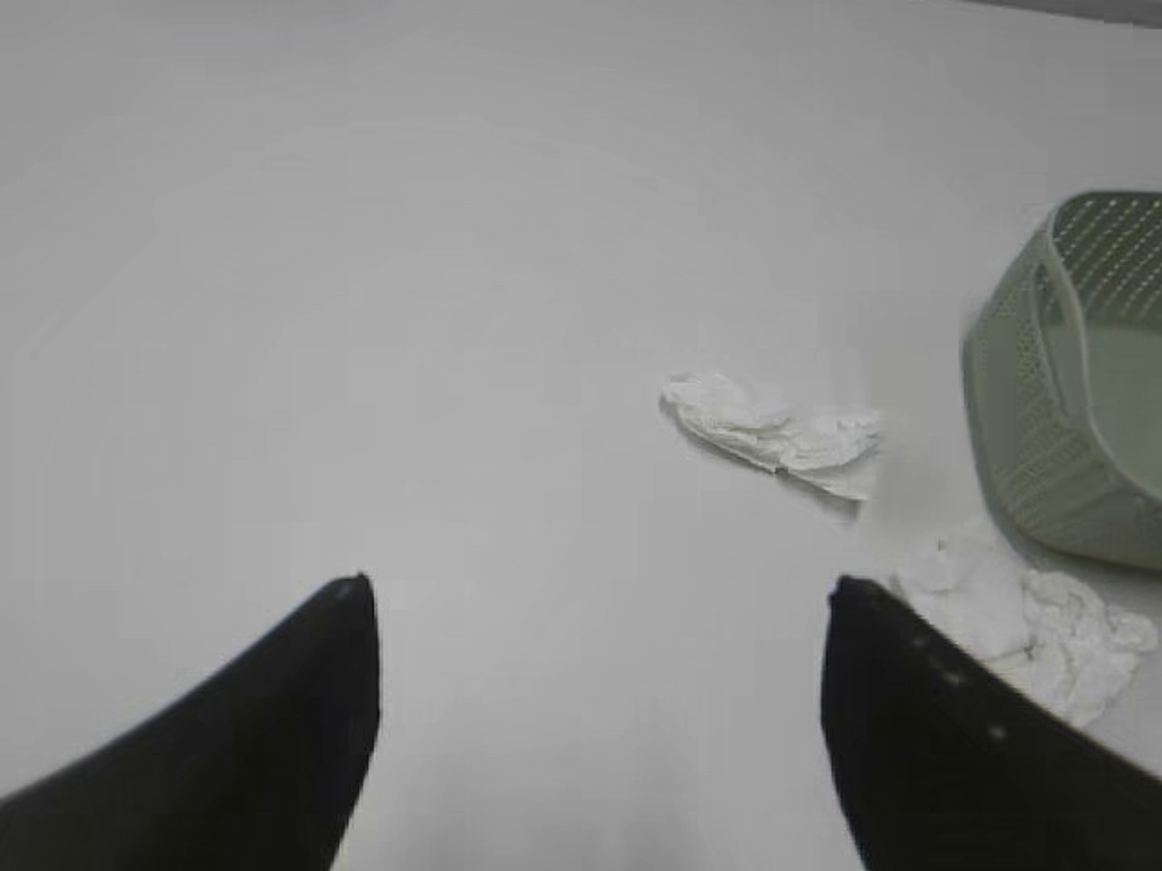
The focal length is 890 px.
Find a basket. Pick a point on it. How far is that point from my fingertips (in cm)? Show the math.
Where the fingertips would meet: at (603, 651), depth ≈ 12.0 cm
Basket: at (1063, 349), depth ≈ 38.8 cm
Forward = object depth − fingertip depth = 38.8 − 12.0 = 26.8 cm
Right of the fingertips ≈ 20.4 cm
Down from the fingertips ≈ -5.9 cm
Distance = √(forward² + right² + down²) = √(26.8² + 20.4² + (-5.9)²) = 34.2 cm
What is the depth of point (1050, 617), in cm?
39.3
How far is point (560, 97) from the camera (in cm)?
51.0
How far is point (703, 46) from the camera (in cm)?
54.9
